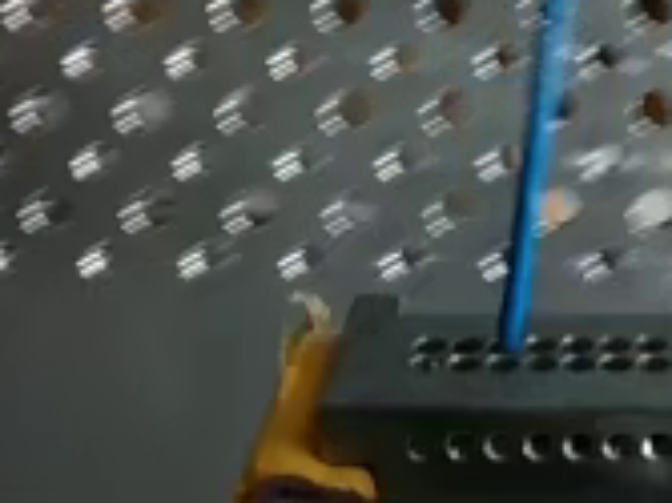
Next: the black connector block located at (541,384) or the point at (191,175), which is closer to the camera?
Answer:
black connector block located at (541,384)
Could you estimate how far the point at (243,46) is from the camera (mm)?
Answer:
239
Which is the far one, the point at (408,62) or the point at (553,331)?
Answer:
point at (408,62)
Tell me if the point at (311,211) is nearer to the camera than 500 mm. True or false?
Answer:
True
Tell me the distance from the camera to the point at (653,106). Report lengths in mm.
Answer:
228
